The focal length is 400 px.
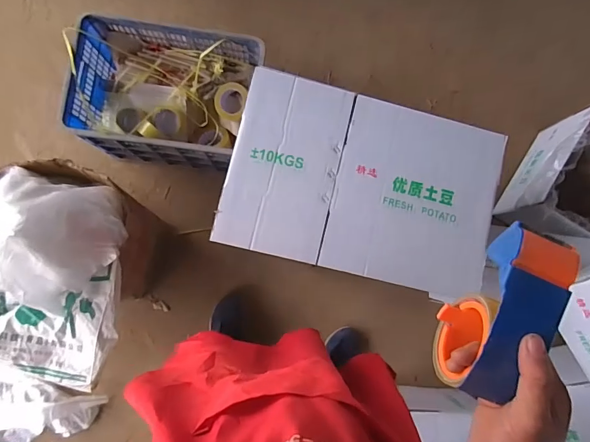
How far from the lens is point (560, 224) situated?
1.097 m

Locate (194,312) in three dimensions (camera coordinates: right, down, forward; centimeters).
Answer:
(-35.0, 32.3, 142.1)

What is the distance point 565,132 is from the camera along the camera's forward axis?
1264 millimetres

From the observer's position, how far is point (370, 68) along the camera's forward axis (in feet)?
4.856

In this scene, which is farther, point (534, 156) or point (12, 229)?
point (534, 156)

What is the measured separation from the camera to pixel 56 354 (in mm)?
1075

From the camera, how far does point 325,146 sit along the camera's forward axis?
36.03 inches

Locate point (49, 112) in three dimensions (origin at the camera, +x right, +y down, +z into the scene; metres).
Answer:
(-0.864, -0.385, 1.458)

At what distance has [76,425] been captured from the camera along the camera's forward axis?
130.6 centimetres

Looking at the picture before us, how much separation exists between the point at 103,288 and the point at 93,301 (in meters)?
0.039

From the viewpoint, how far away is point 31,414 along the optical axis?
1.300 m

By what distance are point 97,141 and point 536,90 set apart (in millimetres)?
1781

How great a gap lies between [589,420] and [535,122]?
123.2cm

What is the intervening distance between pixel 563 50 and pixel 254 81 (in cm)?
152.4

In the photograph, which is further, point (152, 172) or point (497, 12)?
point (497, 12)

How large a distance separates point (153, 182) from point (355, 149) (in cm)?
79.5

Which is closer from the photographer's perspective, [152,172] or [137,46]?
[137,46]

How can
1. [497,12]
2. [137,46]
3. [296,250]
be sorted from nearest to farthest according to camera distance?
[296,250] → [137,46] → [497,12]

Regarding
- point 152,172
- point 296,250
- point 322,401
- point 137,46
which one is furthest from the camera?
point 152,172

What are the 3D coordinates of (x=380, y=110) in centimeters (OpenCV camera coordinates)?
(20.1, -26.0, 92.0)

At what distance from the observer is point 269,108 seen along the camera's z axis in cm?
90.9

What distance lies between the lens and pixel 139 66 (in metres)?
1.284

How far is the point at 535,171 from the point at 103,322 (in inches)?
53.29
